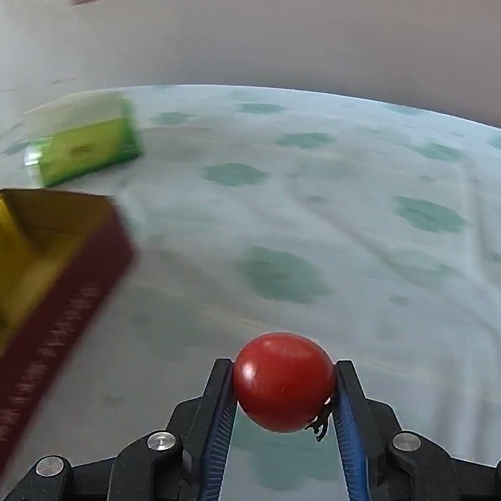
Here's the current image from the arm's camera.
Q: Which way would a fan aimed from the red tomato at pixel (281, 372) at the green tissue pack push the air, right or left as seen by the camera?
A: Left
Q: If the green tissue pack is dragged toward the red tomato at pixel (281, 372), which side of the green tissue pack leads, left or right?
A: Right
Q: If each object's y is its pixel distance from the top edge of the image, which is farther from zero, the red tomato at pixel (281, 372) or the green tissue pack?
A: The red tomato
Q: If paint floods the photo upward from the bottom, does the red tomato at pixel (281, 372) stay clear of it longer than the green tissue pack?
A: No
